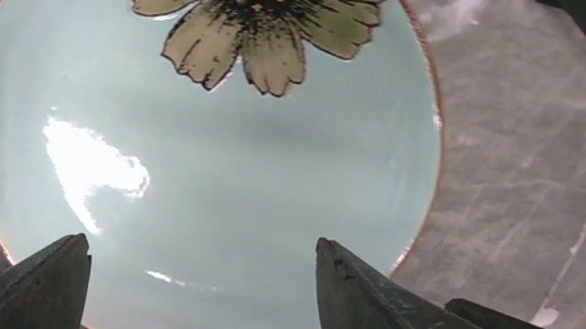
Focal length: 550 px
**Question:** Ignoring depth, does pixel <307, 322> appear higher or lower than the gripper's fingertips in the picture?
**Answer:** lower

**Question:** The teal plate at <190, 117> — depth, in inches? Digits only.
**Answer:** 9.4

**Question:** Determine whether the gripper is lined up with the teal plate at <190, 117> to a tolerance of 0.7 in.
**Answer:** no

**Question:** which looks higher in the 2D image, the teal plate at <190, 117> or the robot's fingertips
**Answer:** the teal plate at <190, 117>

